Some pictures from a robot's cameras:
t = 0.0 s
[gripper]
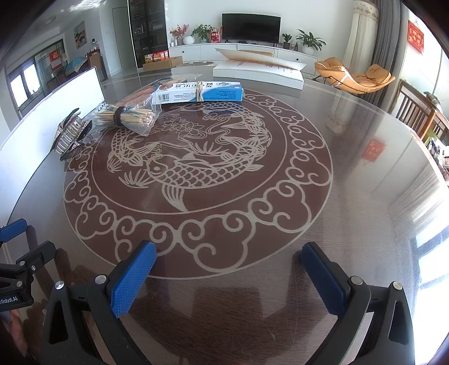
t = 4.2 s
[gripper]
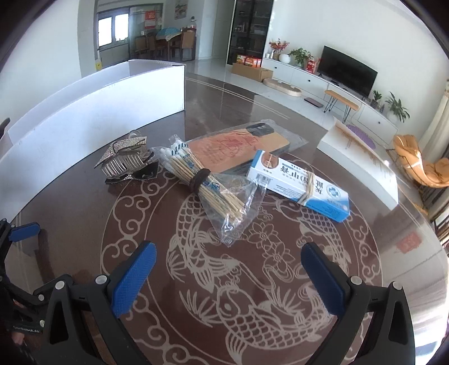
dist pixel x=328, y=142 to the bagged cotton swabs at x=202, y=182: 24.8 cm
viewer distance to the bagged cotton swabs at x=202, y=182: 16.6 cm
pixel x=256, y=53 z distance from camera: 236.8 cm
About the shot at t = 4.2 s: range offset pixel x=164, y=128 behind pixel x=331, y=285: 20.9 cm
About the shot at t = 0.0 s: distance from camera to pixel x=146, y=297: 9.1 cm
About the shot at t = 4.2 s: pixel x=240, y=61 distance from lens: 238.4 cm
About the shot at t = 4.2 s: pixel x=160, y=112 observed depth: 27.9 cm
